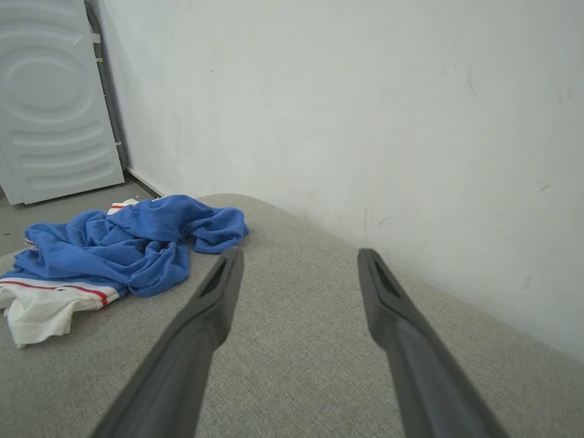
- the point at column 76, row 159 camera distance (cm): 136
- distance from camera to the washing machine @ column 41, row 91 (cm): 118
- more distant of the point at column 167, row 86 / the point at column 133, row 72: point at column 133, row 72
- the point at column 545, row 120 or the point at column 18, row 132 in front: point at column 545, row 120
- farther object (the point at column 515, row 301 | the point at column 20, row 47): point at column 20, row 47
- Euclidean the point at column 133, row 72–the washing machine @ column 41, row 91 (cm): 38
